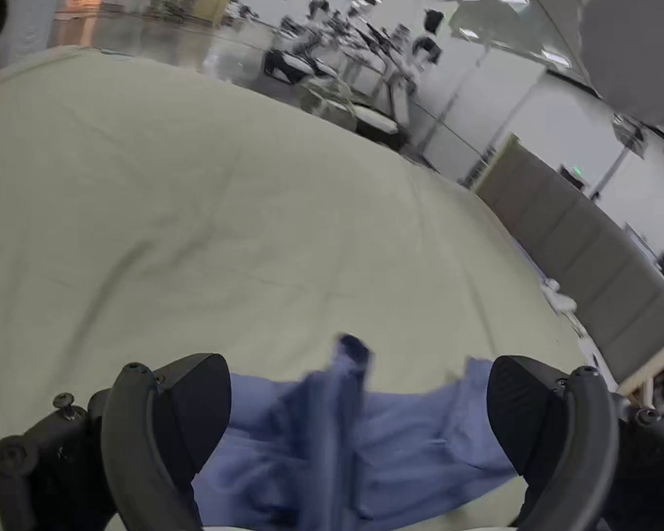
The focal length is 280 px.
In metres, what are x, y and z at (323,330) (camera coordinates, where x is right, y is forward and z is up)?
(-0.010, 0.308, -0.074)

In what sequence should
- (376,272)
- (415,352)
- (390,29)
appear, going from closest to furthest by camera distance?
(415,352)
(376,272)
(390,29)

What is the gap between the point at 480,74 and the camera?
2.456 meters

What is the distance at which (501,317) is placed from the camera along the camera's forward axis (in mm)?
517

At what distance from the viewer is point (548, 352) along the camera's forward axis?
1.671 feet

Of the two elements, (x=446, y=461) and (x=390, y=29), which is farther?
(x=390, y=29)

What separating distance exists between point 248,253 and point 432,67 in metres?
4.485

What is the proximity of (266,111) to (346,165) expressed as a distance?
0.306m

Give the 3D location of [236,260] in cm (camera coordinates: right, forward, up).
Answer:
(-11.3, 31.7, 0.4)

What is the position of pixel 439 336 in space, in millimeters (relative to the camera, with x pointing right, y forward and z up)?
(160, 389, -111)

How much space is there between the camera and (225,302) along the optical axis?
0.900 feet

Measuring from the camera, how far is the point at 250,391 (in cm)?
21.3

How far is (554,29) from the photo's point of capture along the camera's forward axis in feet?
13.358

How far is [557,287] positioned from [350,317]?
846 millimetres

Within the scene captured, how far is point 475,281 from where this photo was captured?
1.872 ft

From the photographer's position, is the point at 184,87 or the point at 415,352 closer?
the point at 415,352

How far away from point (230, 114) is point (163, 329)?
0.582m

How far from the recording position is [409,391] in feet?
0.978

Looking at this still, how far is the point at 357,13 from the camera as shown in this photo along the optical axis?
11.280ft

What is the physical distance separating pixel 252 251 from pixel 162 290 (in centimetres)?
12.5

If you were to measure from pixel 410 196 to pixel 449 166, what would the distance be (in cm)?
260.5

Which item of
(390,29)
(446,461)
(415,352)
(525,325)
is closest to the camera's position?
(446,461)
